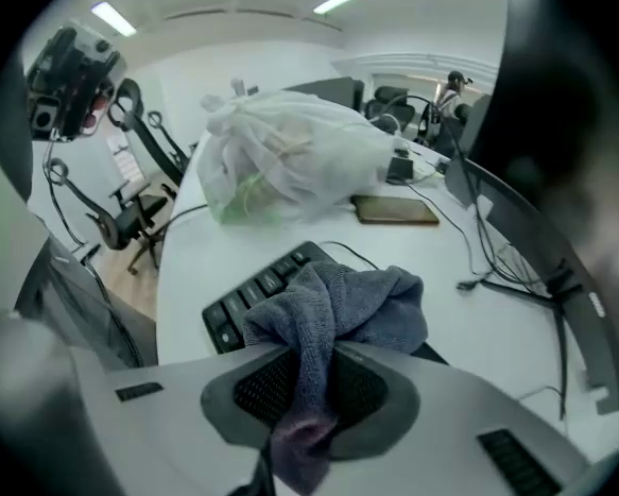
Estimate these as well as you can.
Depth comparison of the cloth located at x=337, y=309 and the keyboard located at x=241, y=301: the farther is the keyboard.
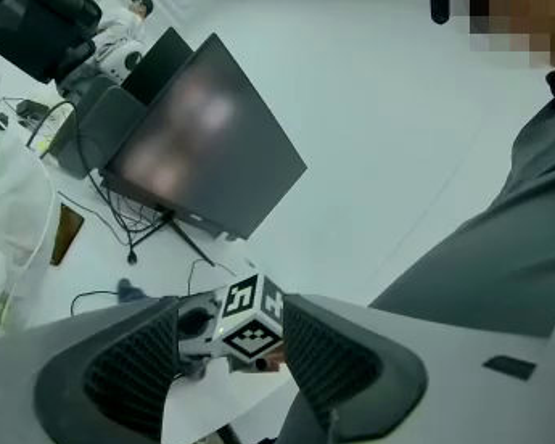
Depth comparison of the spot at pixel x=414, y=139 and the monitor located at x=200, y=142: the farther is the spot at pixel x=414, y=139.
